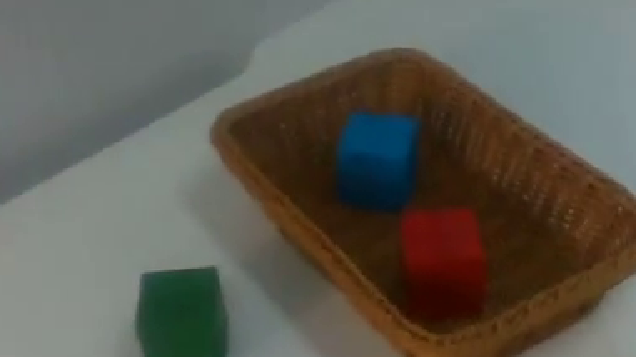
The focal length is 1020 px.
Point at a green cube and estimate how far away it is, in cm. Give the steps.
Position in the image: (181, 319)
Opposite edges: (135, 326), (225, 319)
Size in pixels = √((225 − 135)² + (326 − 319)²) = 90 px
Actual size ≈ 5.5 cm
Distance from the camera = focal length × actual size / size in pixels = 1020 × 5.5 / 90 = 62.3 cm
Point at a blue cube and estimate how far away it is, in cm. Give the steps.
Position in the image: (378, 144)
Opposite edges: (373, 209), (380, 116)
Size in pixels = √((380 − 373)² + (209 − 116)²) = 93 px
Actual size ≈ 6.7 cm
Distance from the camera = focal length × actual size / size in pixels = 1020 × 6.7 / 93 = 73.5 cm
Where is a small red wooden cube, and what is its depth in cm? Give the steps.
Position in the image: (444, 264)
Opposite edges: (443, 209), (443, 319)
Size in pixels = 319 − 209 = 110 px
Actual size ≈ 7.1 cm
Distance from the camera = focal length × actual size / size in pixels = 1020 × 7.1 / 110 = 65.8 cm
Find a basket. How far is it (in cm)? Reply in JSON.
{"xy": [563, 231], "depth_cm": 70.4}
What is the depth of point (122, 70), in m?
0.858
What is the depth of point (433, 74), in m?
0.786
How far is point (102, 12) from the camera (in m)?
0.816
